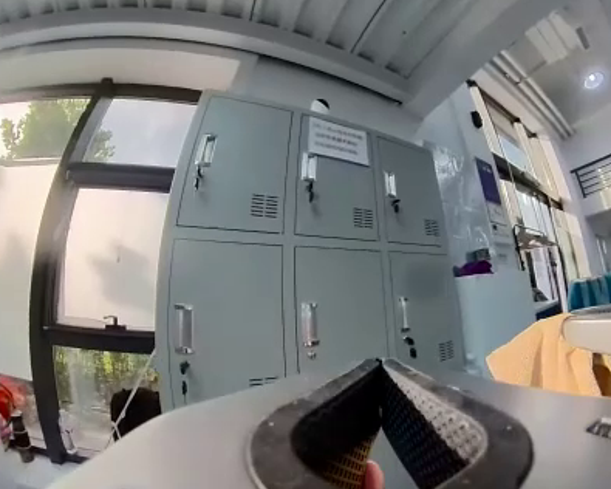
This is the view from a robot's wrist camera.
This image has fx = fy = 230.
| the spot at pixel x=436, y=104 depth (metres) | 1.47 |
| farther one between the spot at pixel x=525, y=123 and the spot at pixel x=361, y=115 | spot at pixel x=525, y=123 |
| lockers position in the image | x=303, y=262 |
